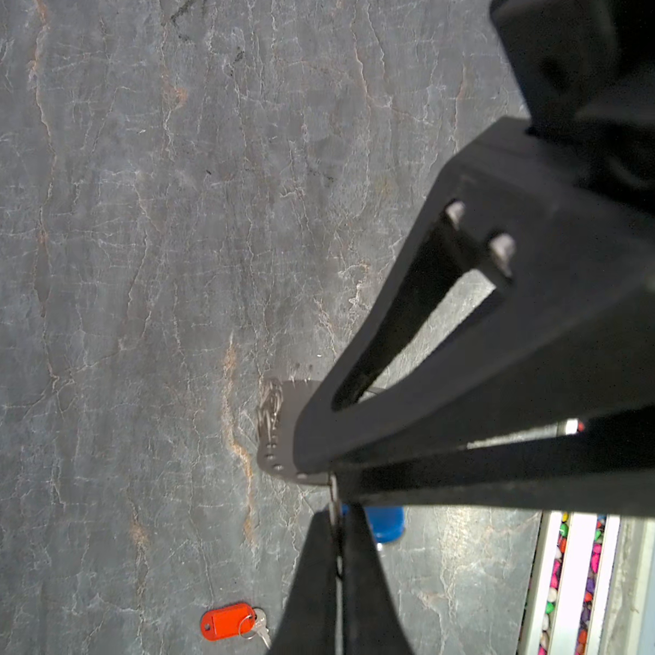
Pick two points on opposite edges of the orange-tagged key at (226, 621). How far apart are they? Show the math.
Physical size ≈ 5.0 cm
Edges: (201, 628), (255, 615)
Size in pixels = √((255 - 201)² + (628 - 615)²) = 56 px
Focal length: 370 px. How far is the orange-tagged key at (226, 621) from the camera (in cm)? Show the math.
Depth = focal length × physical size / size in pixels = 370 × 5.0 / 56 = 33.0 cm
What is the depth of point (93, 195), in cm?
34.8
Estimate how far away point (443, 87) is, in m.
0.342
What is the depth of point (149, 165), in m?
0.347
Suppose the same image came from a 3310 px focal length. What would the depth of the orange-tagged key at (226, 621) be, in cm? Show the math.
Depth = focal length × physical size / size in pixels = 3310 × 5.0 / 56 = 295.5 cm
